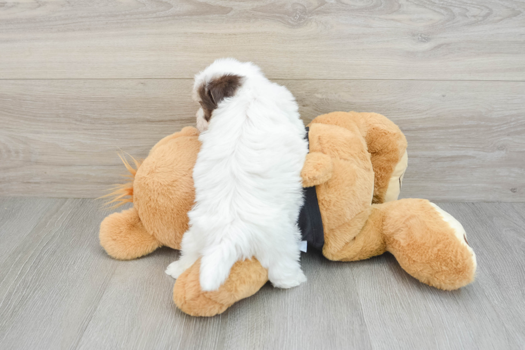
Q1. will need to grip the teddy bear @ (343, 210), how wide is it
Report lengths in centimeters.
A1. I'd estimate 20.6 cm.

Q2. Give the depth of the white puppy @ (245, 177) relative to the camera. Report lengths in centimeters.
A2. That's 52.6 cm.

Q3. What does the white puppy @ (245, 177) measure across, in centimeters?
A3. It measures about 12.3 cm.

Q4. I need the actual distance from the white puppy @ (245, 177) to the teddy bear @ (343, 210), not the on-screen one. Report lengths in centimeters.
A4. About 13.5 cm, straight-line.

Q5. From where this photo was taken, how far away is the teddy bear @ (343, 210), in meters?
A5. Approximately 0.574 m.

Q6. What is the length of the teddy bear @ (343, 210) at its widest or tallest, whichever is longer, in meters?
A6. Roughly 0.454 m.

